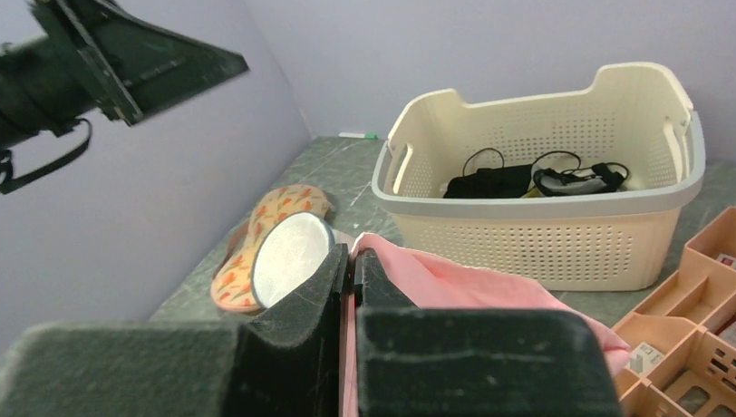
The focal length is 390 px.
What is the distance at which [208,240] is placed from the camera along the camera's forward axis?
92.2cm

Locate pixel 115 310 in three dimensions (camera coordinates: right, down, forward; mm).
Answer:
(-500, 202, 776)

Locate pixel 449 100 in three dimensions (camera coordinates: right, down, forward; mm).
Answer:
(135, -181, 654)

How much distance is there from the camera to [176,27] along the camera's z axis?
0.799 m

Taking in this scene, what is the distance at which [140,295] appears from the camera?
811mm

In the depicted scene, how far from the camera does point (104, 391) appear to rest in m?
0.031

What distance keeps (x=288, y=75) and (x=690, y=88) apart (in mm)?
836

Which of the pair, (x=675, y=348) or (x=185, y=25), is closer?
(x=675, y=348)

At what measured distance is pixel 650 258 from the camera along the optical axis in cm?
45.1

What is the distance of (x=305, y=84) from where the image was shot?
100.9 cm

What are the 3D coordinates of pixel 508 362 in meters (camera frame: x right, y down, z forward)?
(0.011, 0.013, 0.032)

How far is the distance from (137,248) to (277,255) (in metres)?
0.364

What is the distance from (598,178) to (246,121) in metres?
0.765

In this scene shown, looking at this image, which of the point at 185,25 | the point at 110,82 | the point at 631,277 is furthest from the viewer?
the point at 185,25

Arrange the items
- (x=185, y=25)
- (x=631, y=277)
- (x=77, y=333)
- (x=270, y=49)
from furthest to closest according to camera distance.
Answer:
(x=270, y=49)
(x=185, y=25)
(x=631, y=277)
(x=77, y=333)

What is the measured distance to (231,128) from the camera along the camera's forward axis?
931 millimetres

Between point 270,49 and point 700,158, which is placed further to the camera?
point 270,49

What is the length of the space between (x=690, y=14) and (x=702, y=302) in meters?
0.369

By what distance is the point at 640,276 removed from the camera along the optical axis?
47.4 cm

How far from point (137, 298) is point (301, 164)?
1.583ft

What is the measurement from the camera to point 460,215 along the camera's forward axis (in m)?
0.467

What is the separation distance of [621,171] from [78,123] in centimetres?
70.8

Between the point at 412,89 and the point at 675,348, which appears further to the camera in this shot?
the point at 412,89
